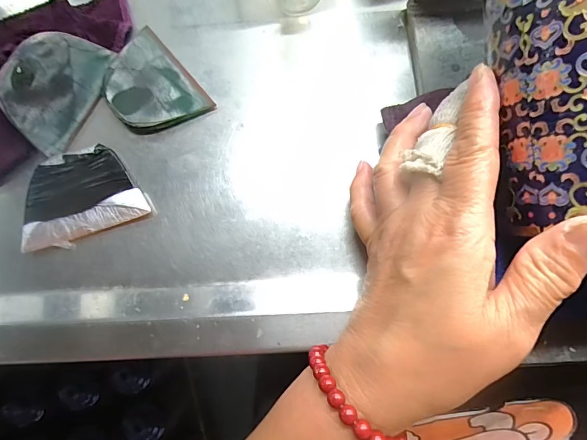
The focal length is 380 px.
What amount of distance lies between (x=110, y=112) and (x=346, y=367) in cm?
23.8

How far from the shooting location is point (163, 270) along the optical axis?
25.2 cm

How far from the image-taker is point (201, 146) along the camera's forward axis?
0.267m

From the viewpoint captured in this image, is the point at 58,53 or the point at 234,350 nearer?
the point at 234,350

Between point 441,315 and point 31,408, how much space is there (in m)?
0.773

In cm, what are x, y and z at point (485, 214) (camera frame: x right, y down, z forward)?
(7.9, -0.2, 15.6)

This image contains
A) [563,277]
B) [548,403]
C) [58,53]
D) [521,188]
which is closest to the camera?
[563,277]

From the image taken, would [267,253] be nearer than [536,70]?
No

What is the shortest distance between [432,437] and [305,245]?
0.472 feet

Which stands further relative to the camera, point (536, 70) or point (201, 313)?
point (201, 313)

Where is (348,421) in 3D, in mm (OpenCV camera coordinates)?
(23, 84, 159)

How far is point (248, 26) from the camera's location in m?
0.288

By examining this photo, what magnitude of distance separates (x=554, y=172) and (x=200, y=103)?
21.8 cm

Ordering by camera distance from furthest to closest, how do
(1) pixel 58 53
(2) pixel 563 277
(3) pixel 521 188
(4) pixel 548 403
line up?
(1) pixel 58 53, (4) pixel 548 403, (3) pixel 521 188, (2) pixel 563 277

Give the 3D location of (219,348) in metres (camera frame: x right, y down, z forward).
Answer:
(-0.045, 0.079, 0.235)

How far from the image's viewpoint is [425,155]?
179 mm

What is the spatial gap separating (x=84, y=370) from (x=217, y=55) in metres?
0.622

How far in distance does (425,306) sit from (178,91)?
22.0 centimetres

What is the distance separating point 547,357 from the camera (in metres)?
0.214

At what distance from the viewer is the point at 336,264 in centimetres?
24.6

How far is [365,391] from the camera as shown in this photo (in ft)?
0.529

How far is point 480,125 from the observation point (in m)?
0.166

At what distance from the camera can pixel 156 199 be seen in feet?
0.852
